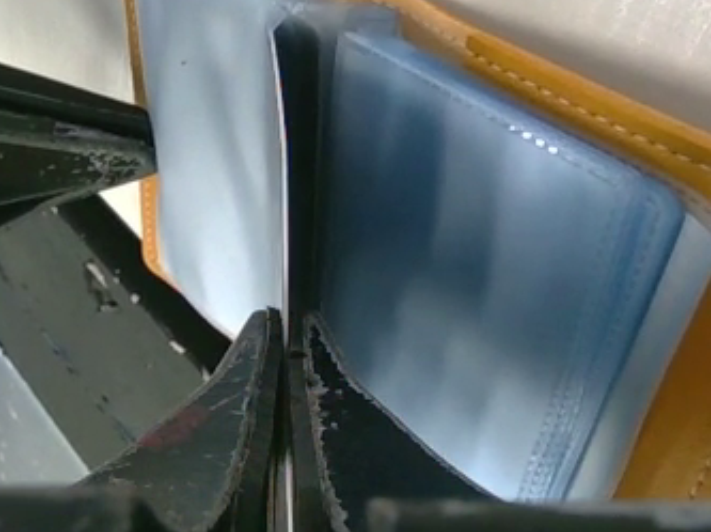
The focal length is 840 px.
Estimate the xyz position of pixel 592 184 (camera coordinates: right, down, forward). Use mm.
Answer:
(30, -10, 108)

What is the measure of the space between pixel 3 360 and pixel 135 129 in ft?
0.722

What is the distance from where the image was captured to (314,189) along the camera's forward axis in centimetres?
15.2

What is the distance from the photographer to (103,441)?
1.029 ft

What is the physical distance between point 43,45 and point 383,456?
0.199 m

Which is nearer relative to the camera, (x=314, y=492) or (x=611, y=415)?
(x=314, y=492)

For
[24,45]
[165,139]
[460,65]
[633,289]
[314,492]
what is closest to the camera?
[314,492]

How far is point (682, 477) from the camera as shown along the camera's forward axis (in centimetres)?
12.6

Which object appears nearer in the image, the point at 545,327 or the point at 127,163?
the point at 545,327

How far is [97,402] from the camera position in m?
0.305

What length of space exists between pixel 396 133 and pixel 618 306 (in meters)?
0.043

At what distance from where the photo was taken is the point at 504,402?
0.134m

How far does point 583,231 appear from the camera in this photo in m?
0.111

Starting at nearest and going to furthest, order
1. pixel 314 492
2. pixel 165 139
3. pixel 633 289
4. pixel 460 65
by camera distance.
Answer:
1. pixel 314 492
2. pixel 633 289
3. pixel 460 65
4. pixel 165 139

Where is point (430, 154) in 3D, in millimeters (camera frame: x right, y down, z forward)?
(11, -17, 128)

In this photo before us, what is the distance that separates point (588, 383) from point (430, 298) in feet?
0.101

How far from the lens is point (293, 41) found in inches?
5.52

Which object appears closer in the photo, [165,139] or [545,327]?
[545,327]

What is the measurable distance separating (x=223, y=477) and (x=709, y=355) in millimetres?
72

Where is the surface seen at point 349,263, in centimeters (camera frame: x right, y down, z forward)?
(-0.1, -0.1, 15.3)

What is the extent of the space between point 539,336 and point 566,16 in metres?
0.046

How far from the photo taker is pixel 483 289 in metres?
0.129

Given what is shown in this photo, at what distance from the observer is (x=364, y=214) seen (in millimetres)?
144
